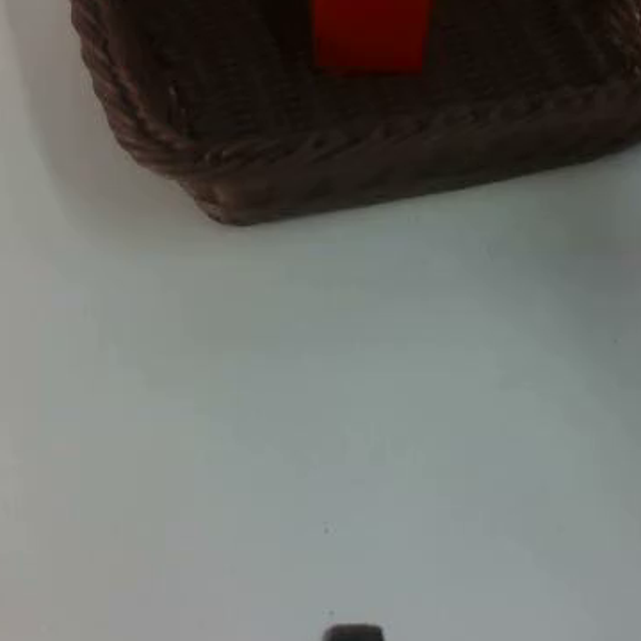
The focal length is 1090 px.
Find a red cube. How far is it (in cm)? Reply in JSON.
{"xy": [369, 9], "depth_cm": 47.7}
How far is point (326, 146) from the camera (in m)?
0.416
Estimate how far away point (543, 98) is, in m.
0.447
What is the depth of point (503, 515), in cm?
43.0
